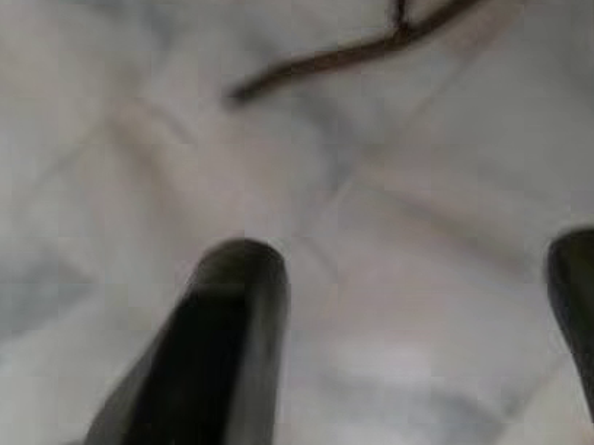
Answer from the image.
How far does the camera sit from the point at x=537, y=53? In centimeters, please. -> 82
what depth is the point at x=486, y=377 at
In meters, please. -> 0.65
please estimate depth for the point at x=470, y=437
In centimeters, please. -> 63
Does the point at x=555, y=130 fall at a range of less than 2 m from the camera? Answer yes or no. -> yes
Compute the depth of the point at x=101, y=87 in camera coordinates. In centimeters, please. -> 82
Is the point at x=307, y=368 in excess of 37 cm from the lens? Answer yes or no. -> yes
